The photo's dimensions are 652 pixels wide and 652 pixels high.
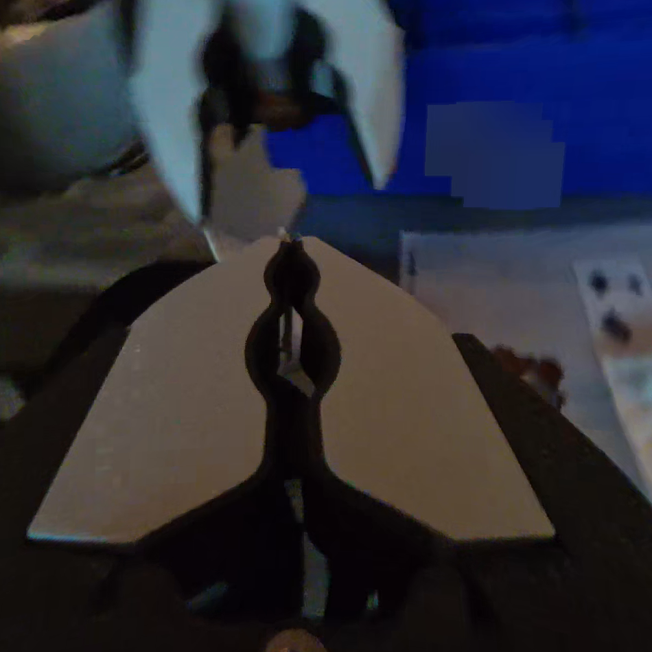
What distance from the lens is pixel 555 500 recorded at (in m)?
0.071

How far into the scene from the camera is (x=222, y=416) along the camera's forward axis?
0.260ft

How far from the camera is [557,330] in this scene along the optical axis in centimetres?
28.1

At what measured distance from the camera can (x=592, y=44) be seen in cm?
27.5

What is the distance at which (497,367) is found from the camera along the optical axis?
3.52 inches

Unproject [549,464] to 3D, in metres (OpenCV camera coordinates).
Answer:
(0.029, 0.017, 0.075)

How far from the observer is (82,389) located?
82 millimetres

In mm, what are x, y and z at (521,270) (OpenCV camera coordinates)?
(109, -34, 315)

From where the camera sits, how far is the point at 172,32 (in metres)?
0.182

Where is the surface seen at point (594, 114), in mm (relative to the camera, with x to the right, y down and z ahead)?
(148, -119, 306)

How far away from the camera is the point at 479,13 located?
45.4cm

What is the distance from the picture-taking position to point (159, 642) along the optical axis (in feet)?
0.173

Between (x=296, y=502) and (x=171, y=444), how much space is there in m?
0.170

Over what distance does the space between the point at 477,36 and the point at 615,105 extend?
215 mm
